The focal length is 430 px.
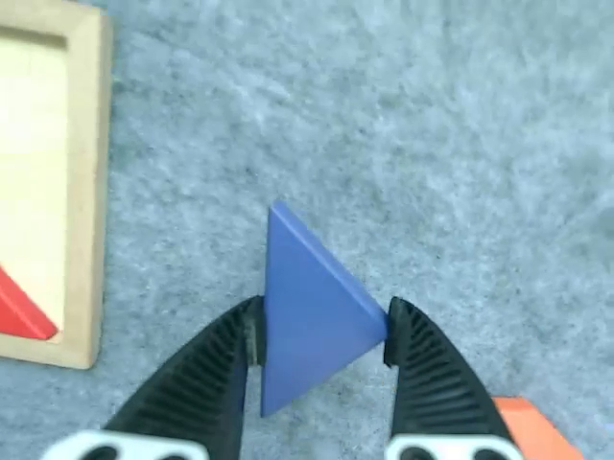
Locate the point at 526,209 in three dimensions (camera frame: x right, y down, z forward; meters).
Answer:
(0.070, -0.007, 0.147)

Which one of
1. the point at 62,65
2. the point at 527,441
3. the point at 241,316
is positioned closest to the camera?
the point at 241,316

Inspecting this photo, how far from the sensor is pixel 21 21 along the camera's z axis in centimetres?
12.9

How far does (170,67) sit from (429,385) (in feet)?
0.391

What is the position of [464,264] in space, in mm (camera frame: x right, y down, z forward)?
(52, 12, 153)

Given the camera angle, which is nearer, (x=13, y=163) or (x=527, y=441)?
(x=13, y=163)

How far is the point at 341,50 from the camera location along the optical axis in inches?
5.34

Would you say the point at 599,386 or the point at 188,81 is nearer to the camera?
the point at 188,81

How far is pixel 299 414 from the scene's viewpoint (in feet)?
0.559

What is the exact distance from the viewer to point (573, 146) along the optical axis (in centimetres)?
14.2

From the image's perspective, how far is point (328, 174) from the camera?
146 millimetres

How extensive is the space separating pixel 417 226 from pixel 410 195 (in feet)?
0.037

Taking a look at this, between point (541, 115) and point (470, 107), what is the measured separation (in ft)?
0.076

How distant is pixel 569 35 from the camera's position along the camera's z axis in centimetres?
13.3

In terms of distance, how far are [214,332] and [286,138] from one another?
0.068 metres

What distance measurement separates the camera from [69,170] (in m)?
0.141

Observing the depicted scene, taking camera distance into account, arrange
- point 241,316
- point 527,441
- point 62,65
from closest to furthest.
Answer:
point 241,316 → point 62,65 → point 527,441

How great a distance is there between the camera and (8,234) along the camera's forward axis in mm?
149

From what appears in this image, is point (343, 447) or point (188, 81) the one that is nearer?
point (188, 81)

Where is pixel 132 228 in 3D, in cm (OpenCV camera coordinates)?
(-6.5, -0.1, 15.2)

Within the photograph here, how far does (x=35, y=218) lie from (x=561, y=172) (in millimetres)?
177

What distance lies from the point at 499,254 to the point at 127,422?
12.5 cm

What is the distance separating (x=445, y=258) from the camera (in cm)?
15.3
